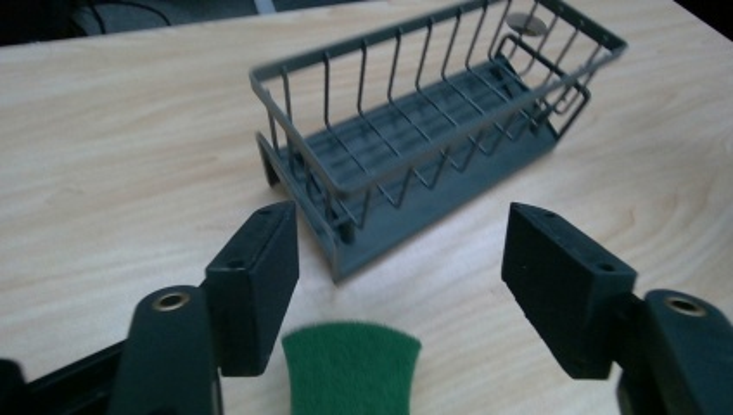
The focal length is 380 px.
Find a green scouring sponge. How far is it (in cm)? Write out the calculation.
Pixel: (351, 358)
Endpoints: (289, 368), (414, 368)
Size in the image = 414 - 289 = 125 px
True size ≈ 6.5 cm
Depth = focal length × true size / size in the image = 380 × 6.5 / 125 = 19.8 cm
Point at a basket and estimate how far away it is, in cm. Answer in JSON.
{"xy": [415, 109], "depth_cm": 29.7}
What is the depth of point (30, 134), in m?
0.281
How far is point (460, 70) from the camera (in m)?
0.380
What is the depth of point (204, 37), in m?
0.363
